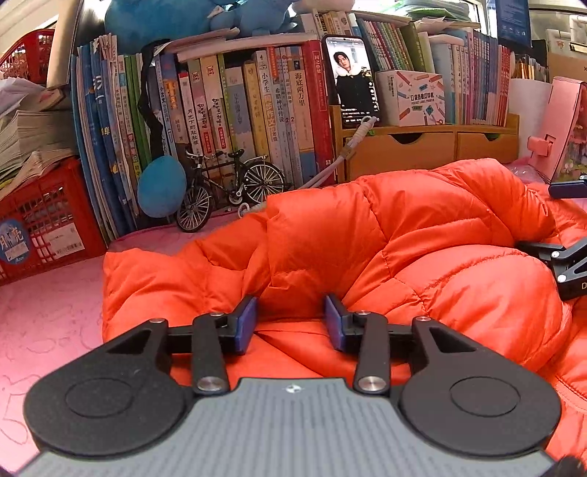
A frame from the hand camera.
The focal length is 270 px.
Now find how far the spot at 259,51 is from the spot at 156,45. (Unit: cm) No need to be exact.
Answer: 14
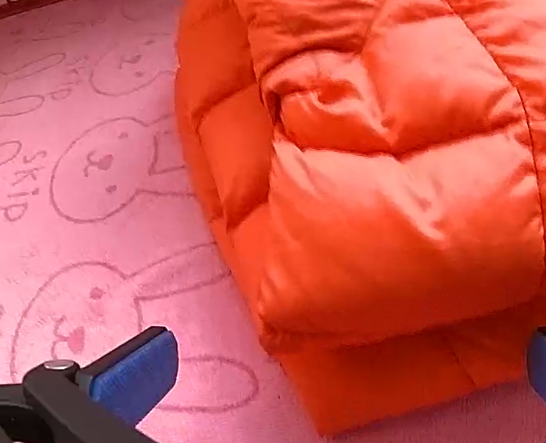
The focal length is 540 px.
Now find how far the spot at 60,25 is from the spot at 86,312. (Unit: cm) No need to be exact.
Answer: 28
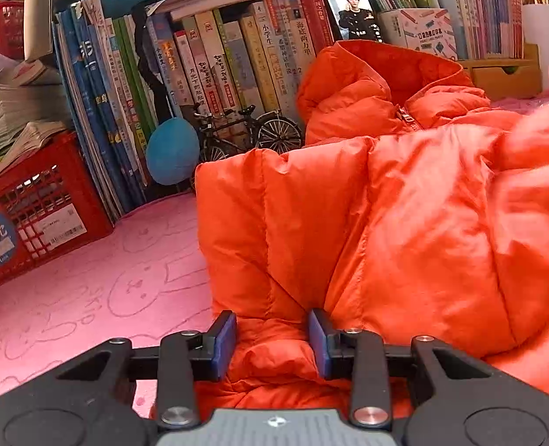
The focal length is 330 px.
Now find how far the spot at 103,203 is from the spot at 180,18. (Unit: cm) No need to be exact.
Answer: 25
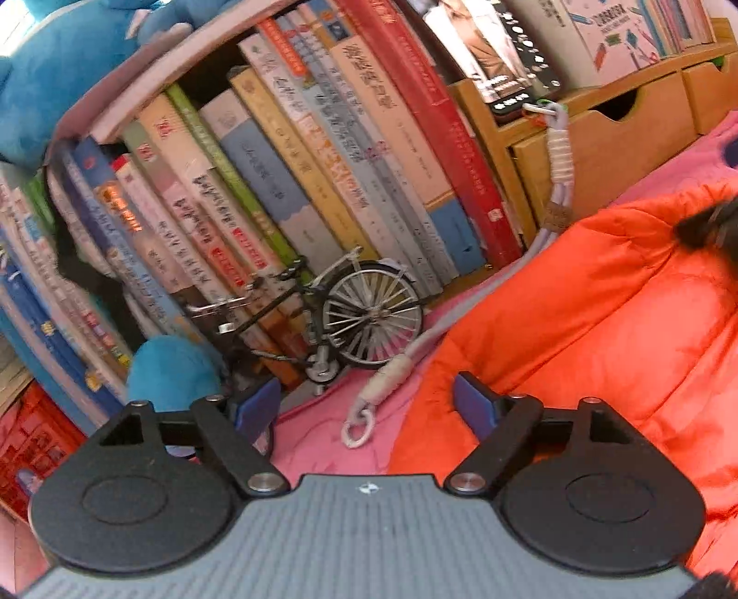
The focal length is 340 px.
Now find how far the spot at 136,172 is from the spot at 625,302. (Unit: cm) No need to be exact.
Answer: 28
